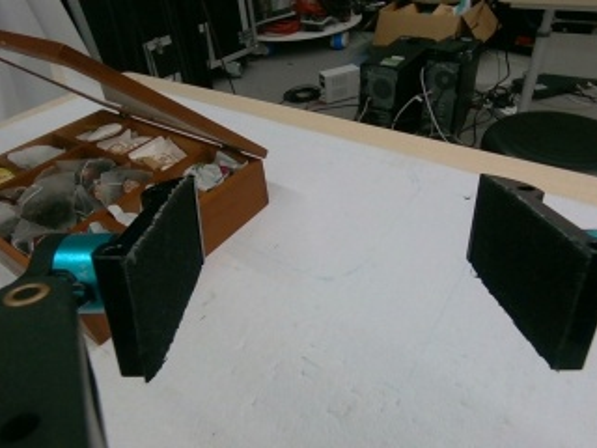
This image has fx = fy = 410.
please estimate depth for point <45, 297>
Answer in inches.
around 2.7 inches
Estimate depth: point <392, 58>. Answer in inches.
around 63.1 inches
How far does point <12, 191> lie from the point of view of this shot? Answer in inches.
around 15.0 inches
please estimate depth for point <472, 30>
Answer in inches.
around 88.9 inches
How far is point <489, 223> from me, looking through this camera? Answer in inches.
around 4.0 inches
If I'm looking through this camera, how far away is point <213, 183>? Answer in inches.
around 13.9 inches
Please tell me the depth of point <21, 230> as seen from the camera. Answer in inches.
around 13.3 inches
